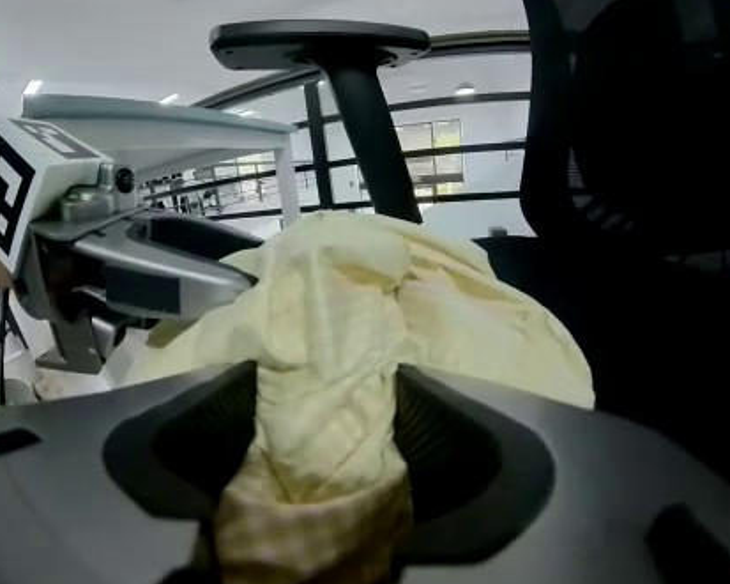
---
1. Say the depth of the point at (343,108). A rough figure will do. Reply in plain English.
Around 25 centimetres.
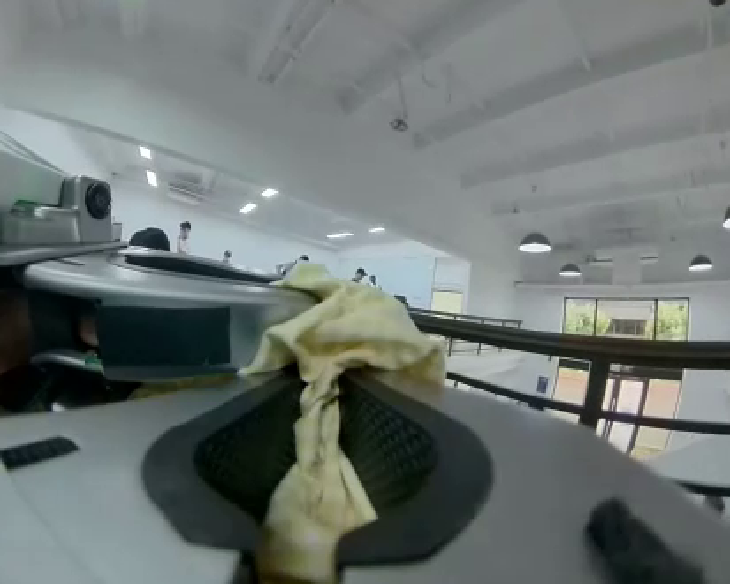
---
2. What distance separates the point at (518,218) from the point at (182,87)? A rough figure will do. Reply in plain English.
About 644 centimetres.
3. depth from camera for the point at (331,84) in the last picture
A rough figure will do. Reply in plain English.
273 centimetres or so.
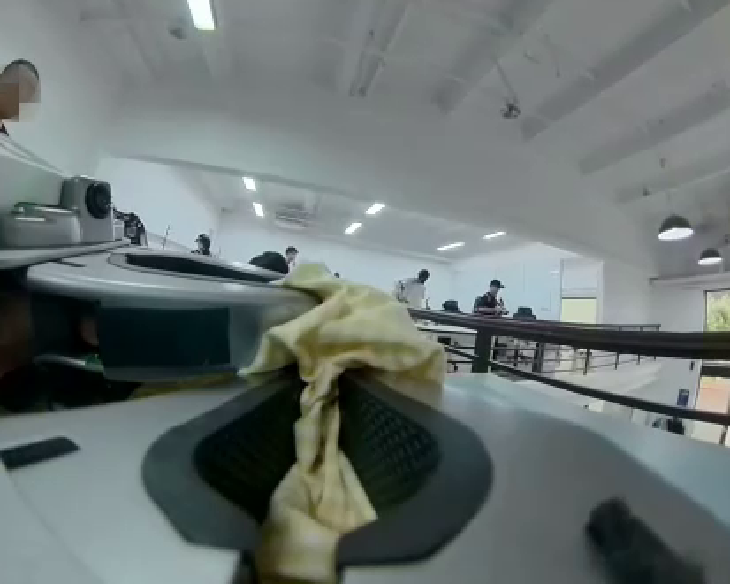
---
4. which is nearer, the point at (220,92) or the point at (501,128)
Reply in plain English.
the point at (220,92)
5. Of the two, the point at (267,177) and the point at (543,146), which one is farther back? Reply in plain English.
The point at (543,146), by depth.
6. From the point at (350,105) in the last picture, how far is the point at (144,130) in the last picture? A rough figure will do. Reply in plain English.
Around 254 centimetres.
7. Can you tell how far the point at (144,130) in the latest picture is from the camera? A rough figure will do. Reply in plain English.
About 204 centimetres.
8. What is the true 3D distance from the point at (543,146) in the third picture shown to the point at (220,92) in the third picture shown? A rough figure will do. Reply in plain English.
~471 centimetres
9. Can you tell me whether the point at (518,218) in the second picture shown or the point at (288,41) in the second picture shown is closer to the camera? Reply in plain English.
the point at (288,41) in the second picture shown
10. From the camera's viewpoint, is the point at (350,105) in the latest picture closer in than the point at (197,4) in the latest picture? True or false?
False.
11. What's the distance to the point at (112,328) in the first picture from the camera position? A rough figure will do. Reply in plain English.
That's 13 centimetres.
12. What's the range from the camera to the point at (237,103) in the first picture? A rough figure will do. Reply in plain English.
Depth: 90 centimetres.
